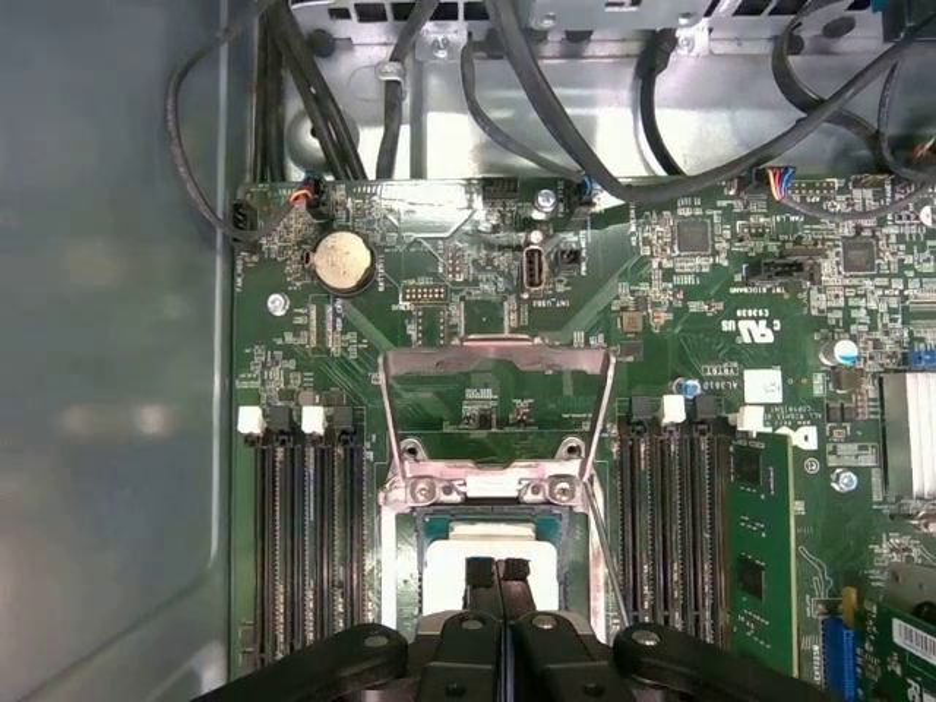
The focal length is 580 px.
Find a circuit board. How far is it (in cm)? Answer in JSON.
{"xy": [749, 505], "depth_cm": 17.9}
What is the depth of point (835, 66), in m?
0.22
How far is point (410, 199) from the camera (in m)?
0.20
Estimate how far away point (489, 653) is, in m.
0.10
